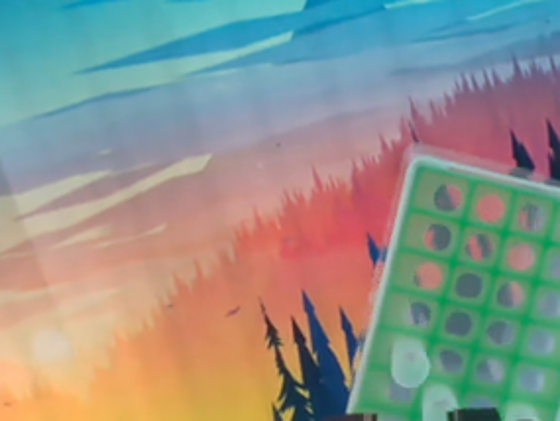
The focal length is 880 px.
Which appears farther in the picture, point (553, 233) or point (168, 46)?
point (168, 46)

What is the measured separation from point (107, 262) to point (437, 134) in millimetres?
196

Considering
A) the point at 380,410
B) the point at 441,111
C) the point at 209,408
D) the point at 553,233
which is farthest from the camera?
the point at 209,408

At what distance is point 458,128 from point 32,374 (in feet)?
0.904

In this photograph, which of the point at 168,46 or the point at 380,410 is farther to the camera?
the point at 168,46

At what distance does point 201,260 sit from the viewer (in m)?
0.510

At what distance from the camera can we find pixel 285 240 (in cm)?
50.3

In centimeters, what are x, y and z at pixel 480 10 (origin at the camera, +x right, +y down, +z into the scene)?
(10.8, -10.9, 47.1)

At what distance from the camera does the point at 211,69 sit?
0.492m

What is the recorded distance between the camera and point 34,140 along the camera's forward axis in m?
0.507

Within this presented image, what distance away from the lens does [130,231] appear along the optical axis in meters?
0.511

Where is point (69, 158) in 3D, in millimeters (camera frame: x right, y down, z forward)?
(-113, -29, 507)

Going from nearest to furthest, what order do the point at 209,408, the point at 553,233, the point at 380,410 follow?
the point at 553,233
the point at 380,410
the point at 209,408

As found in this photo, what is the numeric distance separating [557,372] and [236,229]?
208 millimetres

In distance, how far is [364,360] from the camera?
377 millimetres

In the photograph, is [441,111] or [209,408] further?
[209,408]

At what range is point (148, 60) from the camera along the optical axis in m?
0.494

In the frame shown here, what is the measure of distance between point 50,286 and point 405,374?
0.237 metres

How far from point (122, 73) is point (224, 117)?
0.058 m

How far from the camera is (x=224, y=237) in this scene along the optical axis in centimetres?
50.6

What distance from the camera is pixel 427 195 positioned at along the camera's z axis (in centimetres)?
35.9

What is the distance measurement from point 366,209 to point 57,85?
178 millimetres

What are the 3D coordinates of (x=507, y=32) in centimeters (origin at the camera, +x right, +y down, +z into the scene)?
(12.3, -9.7, 47.1)
